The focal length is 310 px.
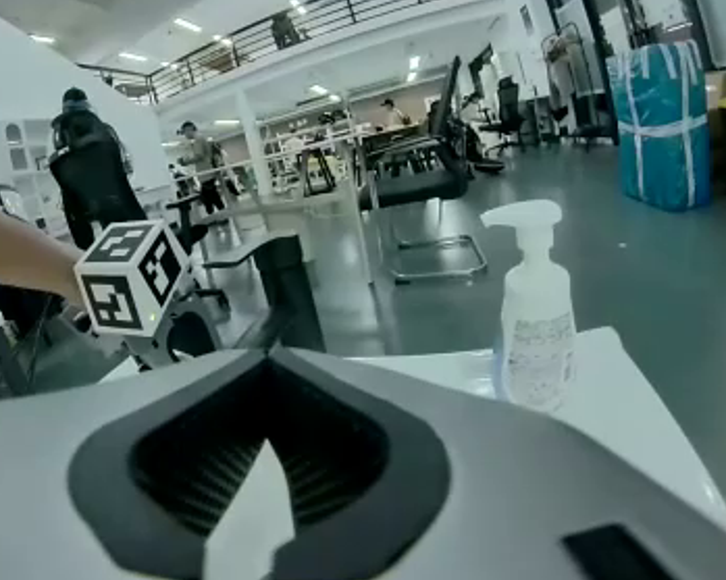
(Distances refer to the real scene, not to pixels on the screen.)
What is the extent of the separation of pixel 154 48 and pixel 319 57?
4.934 meters

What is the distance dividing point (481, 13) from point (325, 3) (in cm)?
296.5

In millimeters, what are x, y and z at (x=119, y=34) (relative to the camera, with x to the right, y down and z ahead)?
(-5835, -6187, 4450)

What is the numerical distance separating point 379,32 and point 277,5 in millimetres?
2959

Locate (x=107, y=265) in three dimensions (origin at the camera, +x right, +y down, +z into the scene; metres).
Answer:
(-0.195, -0.008, 0.194)

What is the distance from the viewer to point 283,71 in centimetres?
480.0

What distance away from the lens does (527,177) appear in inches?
121.78

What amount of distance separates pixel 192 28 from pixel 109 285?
853.2 centimetres

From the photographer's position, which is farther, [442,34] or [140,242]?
[442,34]

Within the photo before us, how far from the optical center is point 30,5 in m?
2.148

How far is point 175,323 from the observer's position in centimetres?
30.9

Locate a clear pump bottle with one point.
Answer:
(537,306)

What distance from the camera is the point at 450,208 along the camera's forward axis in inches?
106.10

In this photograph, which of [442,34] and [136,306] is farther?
[442,34]

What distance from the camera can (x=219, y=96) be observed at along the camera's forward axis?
505.1 cm

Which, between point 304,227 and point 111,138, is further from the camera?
point 304,227

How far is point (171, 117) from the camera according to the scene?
5.331 metres

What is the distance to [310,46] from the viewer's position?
448.5 centimetres
